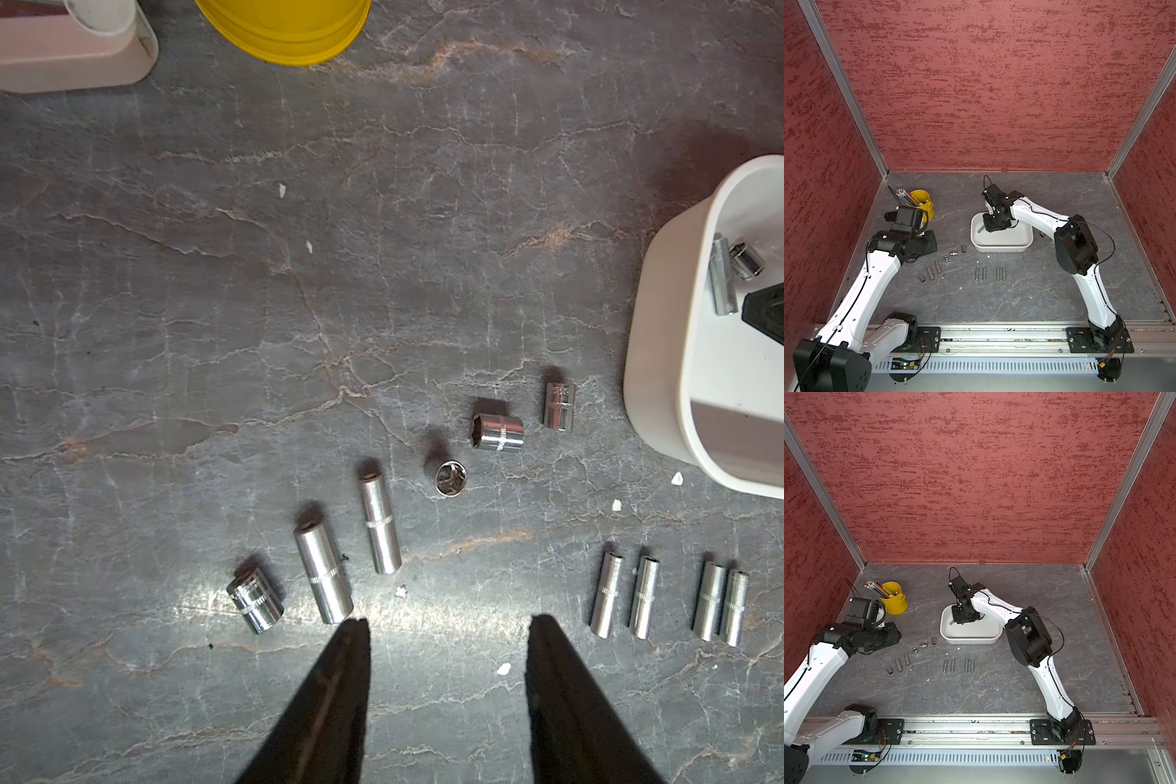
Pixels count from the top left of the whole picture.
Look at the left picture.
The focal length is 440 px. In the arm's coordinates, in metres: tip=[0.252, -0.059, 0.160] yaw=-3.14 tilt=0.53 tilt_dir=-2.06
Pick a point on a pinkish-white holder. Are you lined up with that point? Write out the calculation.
Pinkish-white holder: at (55, 54)
Where the gripper would land: (375, 490)
Error right in the picture: about -0.132 m
Error up in the picture: about 0.179 m
Picture right, in the arm's axes = (cos(yaw), sin(yaw)) = (cos(-3.14), sin(-3.14)) = (-1.000, -0.002)
Picture up, in the arm's axes = (-sin(yaw), cos(yaw)) = (0.002, -1.000)
Move = error right * picture right + error up * picture up = -0.132 * (-1.000, -0.002) + 0.179 * (0.002, -1.000) = (0.132, -0.179) m
Target = tip + move = (0.252, -0.059) + (0.132, -0.179) = (0.384, -0.238) m
Distance to move = sqrt(0.132^2 + (-0.179)^2) = 0.222 m
Lined up (within 0.02 m)? 0.222 >= 0.02, so no
